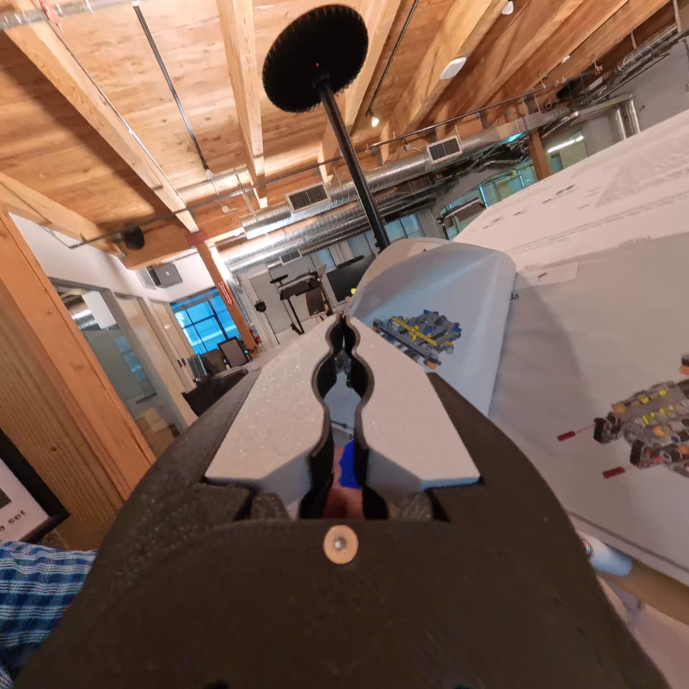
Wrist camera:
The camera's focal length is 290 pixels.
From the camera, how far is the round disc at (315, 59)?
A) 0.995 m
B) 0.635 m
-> A
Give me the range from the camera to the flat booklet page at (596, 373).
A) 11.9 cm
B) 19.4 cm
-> B
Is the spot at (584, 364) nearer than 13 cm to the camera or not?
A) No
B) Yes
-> A
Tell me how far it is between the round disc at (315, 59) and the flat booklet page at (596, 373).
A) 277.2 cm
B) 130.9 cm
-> B
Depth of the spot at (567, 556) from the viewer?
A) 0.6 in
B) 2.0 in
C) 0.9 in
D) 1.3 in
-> B
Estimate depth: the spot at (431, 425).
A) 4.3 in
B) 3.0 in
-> B
